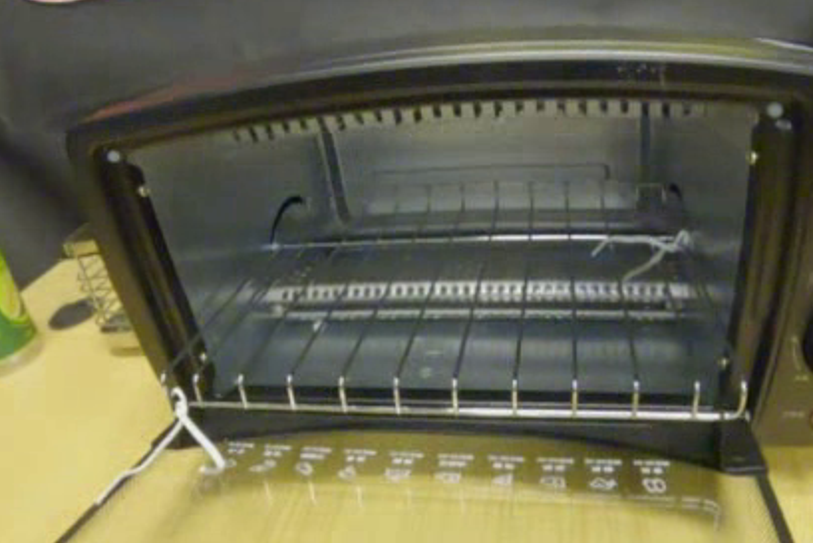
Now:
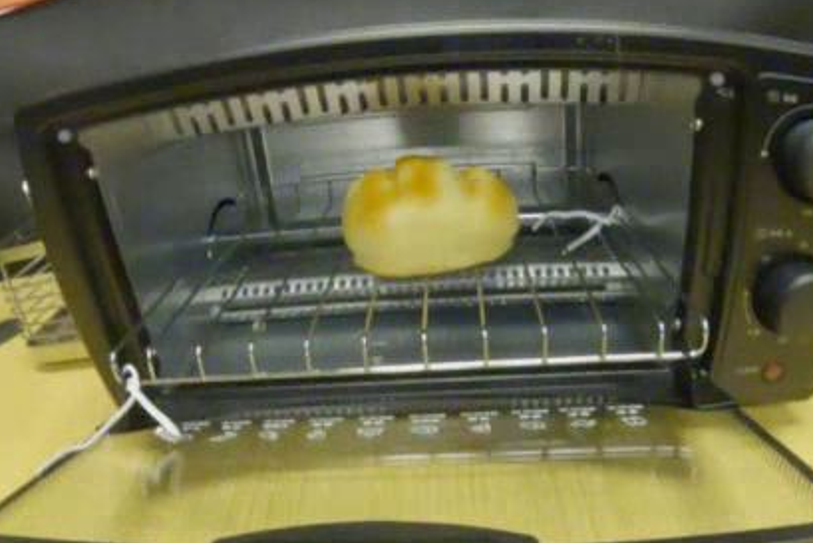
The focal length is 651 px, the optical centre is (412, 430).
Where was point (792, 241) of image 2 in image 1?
out of view
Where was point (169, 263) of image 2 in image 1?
[232, 266]
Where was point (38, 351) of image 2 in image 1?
[111, 336]
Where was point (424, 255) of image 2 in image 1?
moved
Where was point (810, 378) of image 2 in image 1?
out of view
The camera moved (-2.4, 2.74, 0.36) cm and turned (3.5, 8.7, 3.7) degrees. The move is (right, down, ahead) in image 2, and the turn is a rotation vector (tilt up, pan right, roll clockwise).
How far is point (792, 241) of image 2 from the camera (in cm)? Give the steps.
Same point in image 1: out of view, so can't triangulate
Depth by eye ~ 20.6 cm
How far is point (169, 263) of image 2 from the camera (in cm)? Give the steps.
Same point in image 1: (232, 266)
Lens distortion: too large to triangulate
Depth by eye ~ 29.4 cm
